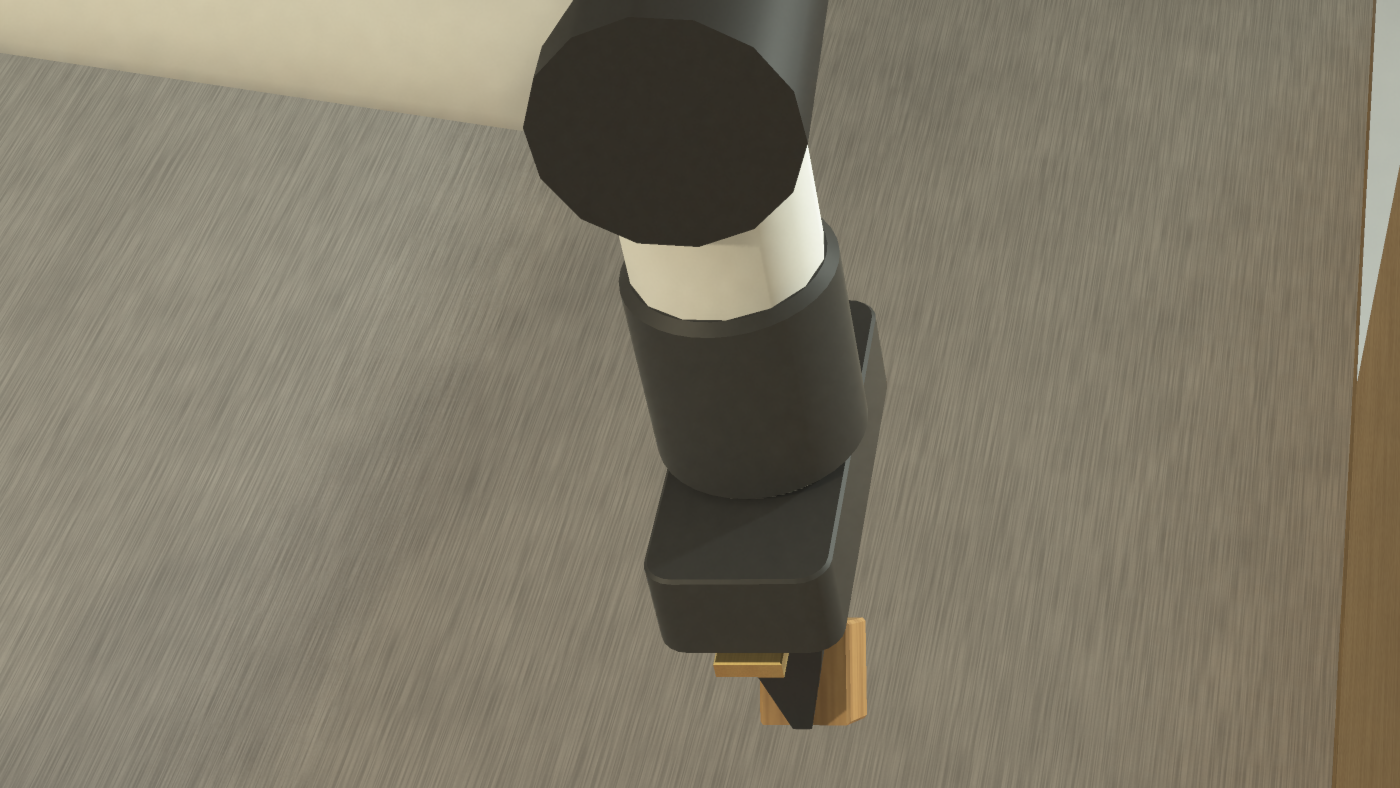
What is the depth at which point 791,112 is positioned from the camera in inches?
27.63

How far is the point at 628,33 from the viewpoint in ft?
2.269

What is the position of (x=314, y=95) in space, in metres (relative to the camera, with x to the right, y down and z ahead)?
(-0.100, -0.078, 0.738)

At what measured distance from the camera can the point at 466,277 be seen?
1393 millimetres

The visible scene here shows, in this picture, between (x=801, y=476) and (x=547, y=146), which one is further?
(x=801, y=476)

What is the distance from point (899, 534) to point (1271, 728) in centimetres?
18.7

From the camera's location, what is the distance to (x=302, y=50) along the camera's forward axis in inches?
28.34

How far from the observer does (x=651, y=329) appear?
773 mm

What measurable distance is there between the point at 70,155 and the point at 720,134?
0.832 meters

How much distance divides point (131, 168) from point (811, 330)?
0.767 metres

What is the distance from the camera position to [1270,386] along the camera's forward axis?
132.9cm

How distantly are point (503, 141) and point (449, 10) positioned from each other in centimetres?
76.4

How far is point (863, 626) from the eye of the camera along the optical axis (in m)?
0.897

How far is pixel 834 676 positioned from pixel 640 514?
1.317 feet

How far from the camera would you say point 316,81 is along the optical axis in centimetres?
72.8

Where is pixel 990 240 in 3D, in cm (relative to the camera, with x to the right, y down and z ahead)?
(14.5, -7.6, 141.2)

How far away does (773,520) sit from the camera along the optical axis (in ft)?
2.615

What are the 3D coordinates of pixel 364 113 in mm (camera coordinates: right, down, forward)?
(-177, -148, 1495)

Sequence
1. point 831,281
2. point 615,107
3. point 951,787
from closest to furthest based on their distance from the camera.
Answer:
point 615,107, point 831,281, point 951,787

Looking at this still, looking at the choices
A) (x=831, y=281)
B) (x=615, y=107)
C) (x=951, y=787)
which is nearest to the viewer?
(x=615, y=107)

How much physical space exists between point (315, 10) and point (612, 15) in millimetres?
79

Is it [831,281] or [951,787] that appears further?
[951,787]
